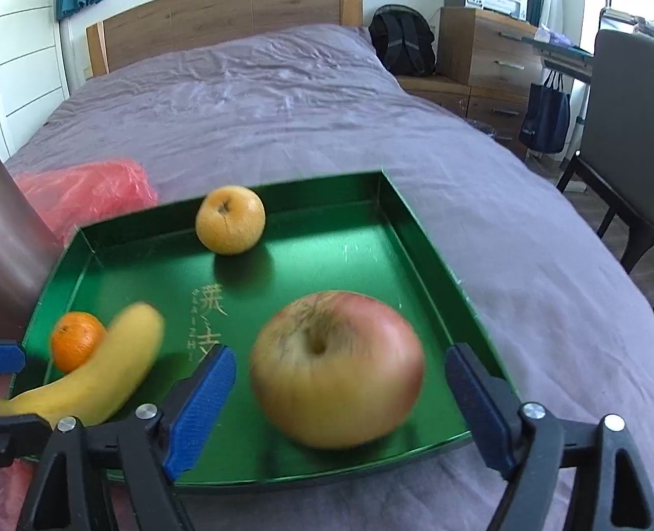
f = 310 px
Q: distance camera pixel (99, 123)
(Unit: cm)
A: 65 centimeters
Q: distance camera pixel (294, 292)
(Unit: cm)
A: 20 centimeters
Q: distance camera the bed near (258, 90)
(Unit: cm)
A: 62 centimeters
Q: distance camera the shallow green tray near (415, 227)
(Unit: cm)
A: 21 centimeters
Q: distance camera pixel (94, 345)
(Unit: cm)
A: 15 centimeters
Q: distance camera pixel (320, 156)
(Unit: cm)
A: 34 centimeters
